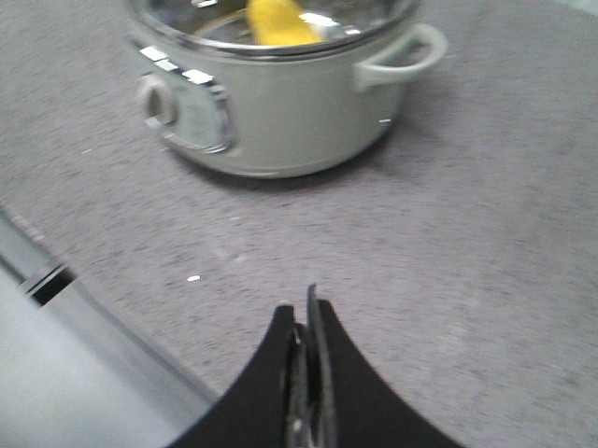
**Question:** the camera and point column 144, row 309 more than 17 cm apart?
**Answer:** Yes.

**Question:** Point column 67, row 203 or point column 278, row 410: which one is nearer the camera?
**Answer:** point column 278, row 410

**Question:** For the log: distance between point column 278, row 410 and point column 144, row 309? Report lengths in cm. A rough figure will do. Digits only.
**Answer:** 30

